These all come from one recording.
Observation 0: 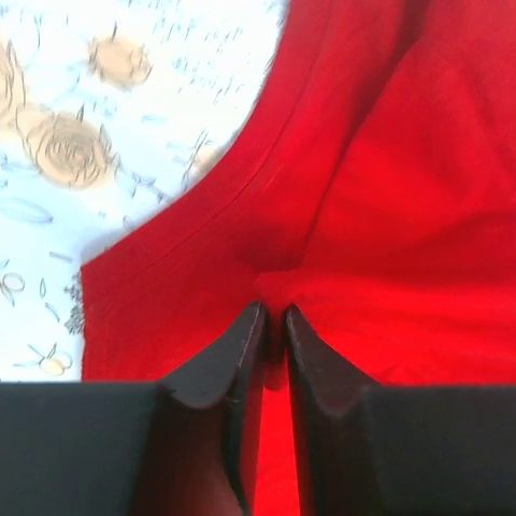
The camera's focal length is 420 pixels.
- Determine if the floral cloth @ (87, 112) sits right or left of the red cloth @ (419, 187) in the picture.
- left
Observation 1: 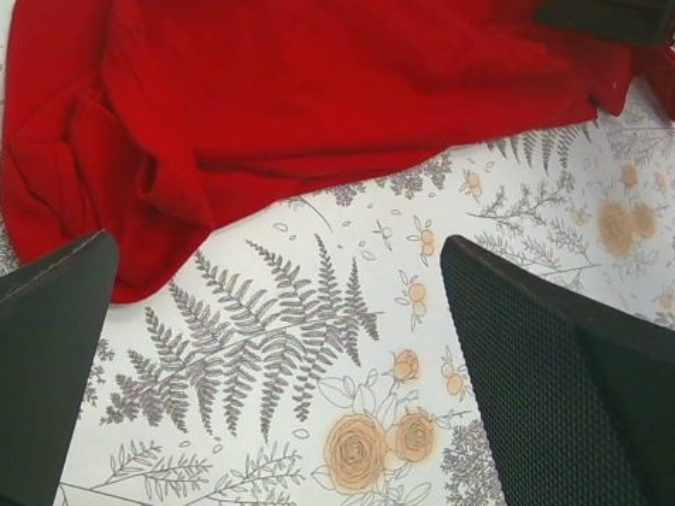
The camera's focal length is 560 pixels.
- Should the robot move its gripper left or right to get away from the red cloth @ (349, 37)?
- left
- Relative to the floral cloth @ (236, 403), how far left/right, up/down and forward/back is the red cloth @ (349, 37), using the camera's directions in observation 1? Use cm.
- right: 6.4 centimetres, up: 19.8 centimetres, forward: 6.1 centimetres
